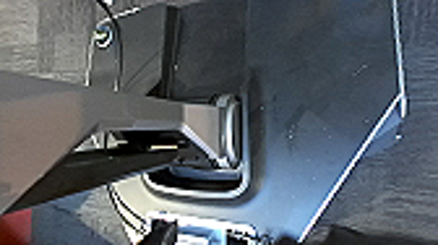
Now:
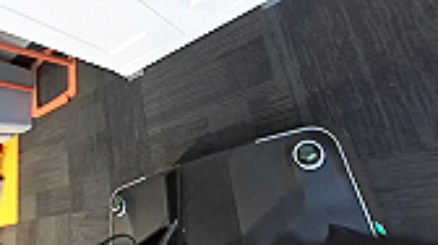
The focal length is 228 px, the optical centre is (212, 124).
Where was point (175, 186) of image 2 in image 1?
[175, 23]
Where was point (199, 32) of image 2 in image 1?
out of view
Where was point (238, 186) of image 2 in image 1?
[255, 16]
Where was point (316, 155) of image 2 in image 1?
out of view
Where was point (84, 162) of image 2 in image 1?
[59, 19]
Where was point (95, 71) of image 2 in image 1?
out of view
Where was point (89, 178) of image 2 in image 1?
[63, 37]
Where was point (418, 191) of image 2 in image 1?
[416, 87]
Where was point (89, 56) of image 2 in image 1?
out of view
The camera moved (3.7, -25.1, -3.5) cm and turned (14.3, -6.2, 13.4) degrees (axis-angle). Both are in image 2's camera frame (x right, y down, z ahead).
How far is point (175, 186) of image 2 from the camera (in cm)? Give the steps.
Same point in image 1: (175, 23)
Lens distortion: small
Without the rotation = (175, 23) rotated by (-14.3, 6.2, -13.4) degrees = (187, 93)
Shift in y = 93 - 186 = -93 px
Pixels from centre = 93 - 124 = -31 px
Depth = (focal length · move down - pixels from centre · move ahead) / shift = (228 · (-25.1) - (-31) · (-3.5)) / (-93) = (-5722.8 - 108.5) / (-93) = -5831.3 / (-93) = 62.7 cm
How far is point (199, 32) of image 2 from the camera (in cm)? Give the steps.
Same point in image 1: out of view, so can't triangulate
Estimated depth ≈ 91.9 cm
